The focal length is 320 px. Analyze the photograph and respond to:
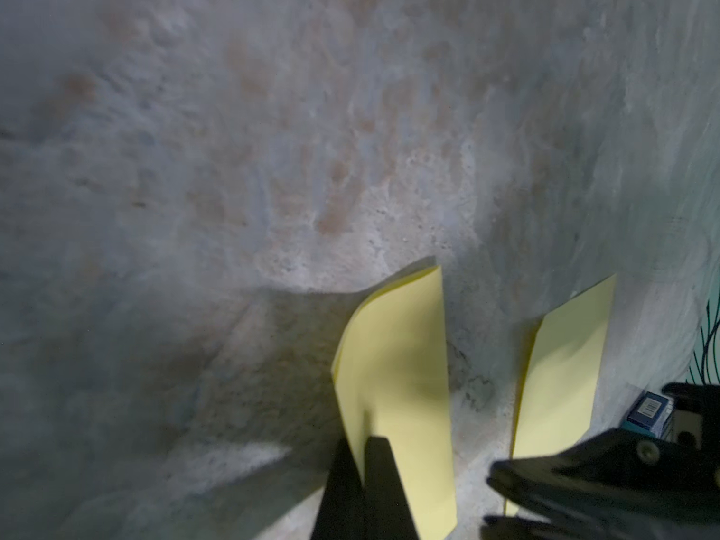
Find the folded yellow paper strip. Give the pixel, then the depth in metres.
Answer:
[395, 377], 0.104 metres

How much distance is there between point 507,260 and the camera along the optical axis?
5.11 inches

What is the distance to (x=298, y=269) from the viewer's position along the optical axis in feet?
0.25

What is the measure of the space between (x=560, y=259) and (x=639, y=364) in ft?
0.80

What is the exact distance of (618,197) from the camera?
0.612ft

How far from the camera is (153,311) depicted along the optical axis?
0.06 metres

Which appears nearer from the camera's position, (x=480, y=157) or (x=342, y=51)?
(x=342, y=51)

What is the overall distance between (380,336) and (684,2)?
0.857 feet

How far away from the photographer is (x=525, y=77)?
4.46 inches

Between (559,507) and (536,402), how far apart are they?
0.10m

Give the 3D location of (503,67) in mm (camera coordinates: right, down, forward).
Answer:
(47, -63, 105)

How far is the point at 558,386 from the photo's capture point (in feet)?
0.62

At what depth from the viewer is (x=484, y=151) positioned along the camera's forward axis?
108 mm

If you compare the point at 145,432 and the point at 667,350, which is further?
the point at 667,350

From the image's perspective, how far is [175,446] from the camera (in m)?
0.07

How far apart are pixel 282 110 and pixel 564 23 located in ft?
0.40

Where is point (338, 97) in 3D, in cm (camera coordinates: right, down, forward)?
(-0.5, -3.7, 7.4)

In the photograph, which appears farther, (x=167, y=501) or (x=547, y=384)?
(x=547, y=384)
